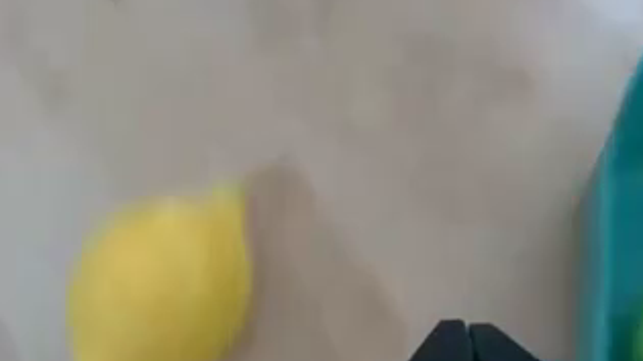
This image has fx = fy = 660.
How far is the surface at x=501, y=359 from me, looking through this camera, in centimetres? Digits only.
8.7
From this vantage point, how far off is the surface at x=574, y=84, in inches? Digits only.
9.1
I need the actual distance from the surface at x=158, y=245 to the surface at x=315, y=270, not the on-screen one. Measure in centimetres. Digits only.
5.3
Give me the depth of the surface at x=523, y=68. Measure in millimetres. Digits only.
233
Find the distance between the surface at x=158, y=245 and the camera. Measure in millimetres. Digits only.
155
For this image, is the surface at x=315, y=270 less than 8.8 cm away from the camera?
no
